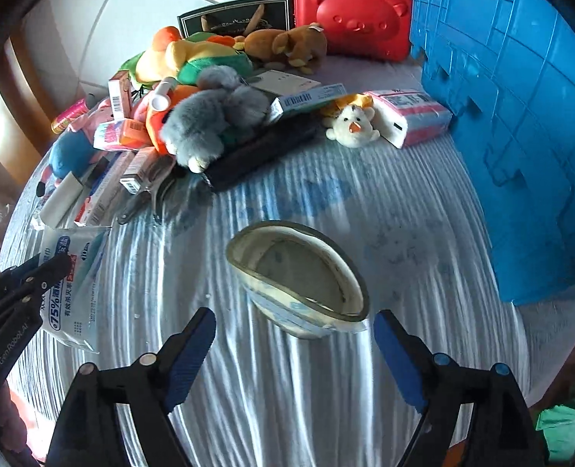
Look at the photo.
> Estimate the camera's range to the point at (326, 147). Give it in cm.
about 28.1 cm
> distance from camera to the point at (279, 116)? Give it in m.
about 0.245 m
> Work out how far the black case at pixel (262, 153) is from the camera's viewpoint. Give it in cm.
about 25.5 cm
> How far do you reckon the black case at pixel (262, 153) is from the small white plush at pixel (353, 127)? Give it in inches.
about 4.3 in
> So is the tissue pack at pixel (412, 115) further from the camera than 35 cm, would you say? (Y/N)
N
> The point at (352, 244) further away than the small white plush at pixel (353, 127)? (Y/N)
N
